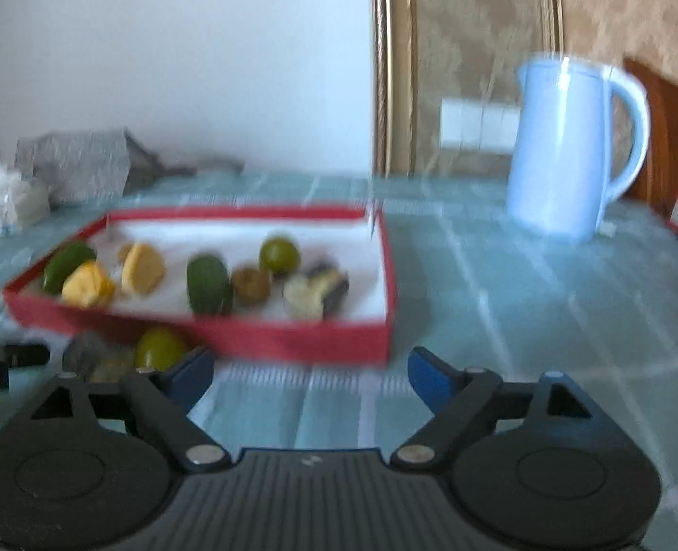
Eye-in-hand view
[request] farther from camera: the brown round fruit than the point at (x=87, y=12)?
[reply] No
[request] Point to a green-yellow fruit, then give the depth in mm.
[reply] (x=158, y=347), 176 mm
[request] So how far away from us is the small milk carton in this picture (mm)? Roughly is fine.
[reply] Not visible
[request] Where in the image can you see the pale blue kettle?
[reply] (x=567, y=147)
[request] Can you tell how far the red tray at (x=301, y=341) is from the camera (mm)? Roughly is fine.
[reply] 198
